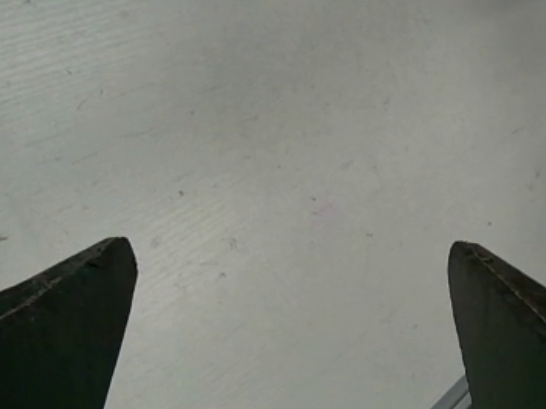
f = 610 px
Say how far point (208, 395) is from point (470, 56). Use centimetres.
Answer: ~33.5 cm
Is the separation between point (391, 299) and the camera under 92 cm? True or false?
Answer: true
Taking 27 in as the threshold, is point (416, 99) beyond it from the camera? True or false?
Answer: false
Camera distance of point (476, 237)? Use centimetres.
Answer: ~50.2 cm
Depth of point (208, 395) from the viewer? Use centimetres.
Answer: ~36.2 cm
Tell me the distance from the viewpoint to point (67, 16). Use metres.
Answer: ~0.309 m
